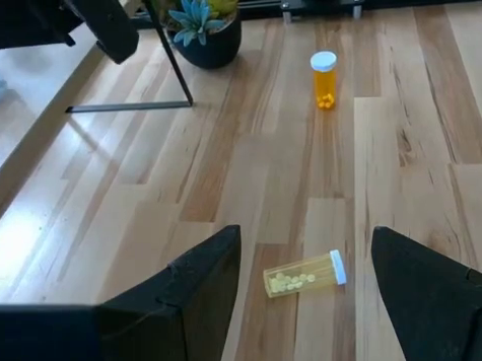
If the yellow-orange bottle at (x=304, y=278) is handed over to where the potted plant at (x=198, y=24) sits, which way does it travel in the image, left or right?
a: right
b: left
b
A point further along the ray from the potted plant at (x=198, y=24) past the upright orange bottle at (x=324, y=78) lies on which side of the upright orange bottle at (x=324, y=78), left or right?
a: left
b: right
b
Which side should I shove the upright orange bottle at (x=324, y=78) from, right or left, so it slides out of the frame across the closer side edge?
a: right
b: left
b
